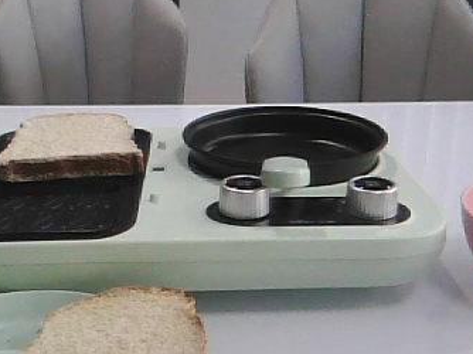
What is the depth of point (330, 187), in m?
0.503
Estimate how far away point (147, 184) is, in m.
0.518
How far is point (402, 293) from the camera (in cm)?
48.7
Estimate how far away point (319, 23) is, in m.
1.394
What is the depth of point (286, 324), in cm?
45.0
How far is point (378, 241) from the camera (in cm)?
42.7
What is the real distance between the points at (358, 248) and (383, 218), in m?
0.033
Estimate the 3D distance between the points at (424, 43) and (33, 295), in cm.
116.2
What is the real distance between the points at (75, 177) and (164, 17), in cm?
133.0
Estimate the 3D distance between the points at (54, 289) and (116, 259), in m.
0.045
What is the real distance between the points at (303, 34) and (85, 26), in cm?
67.2
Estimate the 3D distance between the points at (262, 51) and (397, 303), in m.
0.955
